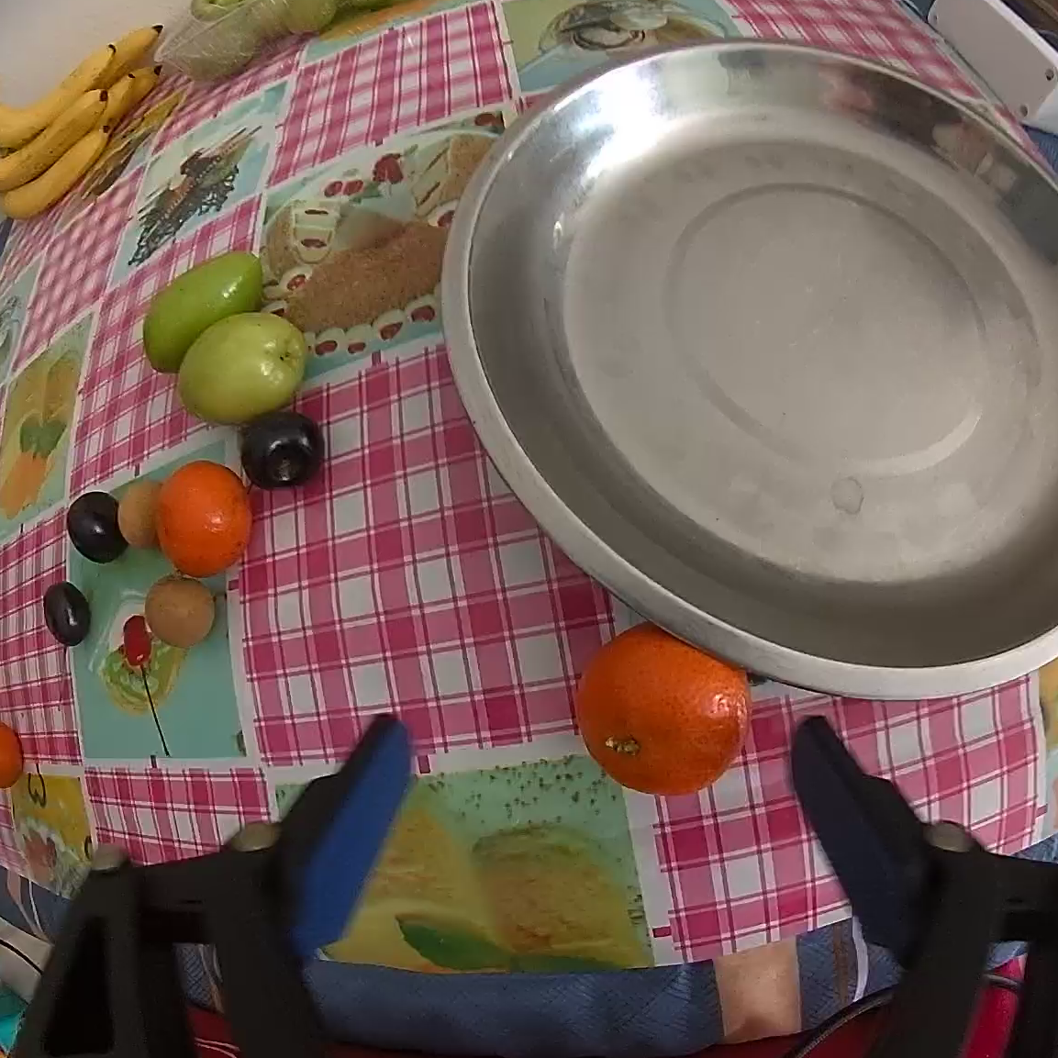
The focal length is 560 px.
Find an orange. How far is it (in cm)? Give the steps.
Position in the image: (662, 710)
Edges: (582, 675), (736, 756)
Apparent size = sqrt((736 - 582)**2 + (756 - 675)**2) = 174 px
Actual size ~ 3.8 cm
Depth = focal length * actual size / apparent size = 560 * 3.8 / 174 = 12.2 cm
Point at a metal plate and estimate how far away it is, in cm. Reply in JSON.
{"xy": [794, 350], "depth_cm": 15.5}
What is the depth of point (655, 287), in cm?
16.1
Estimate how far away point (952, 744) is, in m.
0.135
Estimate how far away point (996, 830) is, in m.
0.129
